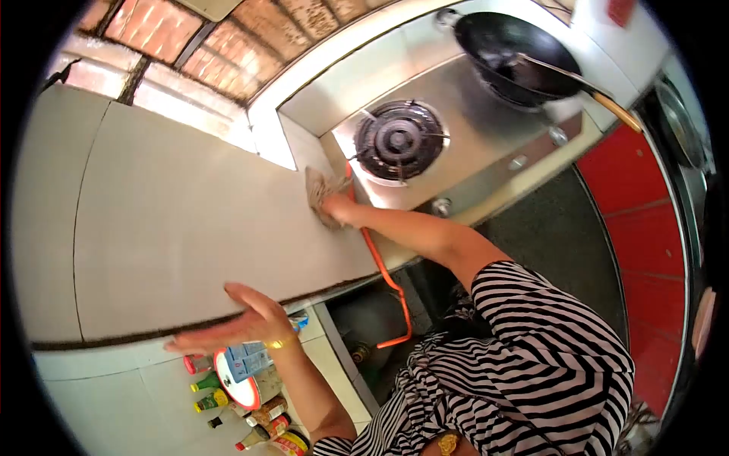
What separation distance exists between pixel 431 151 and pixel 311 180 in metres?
0.301

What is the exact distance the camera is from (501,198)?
0.605m

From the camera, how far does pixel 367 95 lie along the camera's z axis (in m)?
0.706

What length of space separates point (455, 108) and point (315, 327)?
800 mm

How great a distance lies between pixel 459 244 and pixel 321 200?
1.000 ft

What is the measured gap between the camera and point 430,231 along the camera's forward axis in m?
0.329

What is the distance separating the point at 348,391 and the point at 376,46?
1.011 m

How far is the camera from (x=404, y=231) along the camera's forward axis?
14.47 inches

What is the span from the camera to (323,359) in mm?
525

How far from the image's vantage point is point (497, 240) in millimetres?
1121

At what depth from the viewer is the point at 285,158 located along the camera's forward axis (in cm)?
58.0

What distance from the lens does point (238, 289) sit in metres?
0.218

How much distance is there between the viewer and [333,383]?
1.676ft

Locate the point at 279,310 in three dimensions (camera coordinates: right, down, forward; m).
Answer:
(-0.104, 0.093, 0.252)

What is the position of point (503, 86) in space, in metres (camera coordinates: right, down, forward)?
(0.340, -0.361, 0.418)

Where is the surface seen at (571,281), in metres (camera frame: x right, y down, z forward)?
(1.284, 0.311, 1.013)
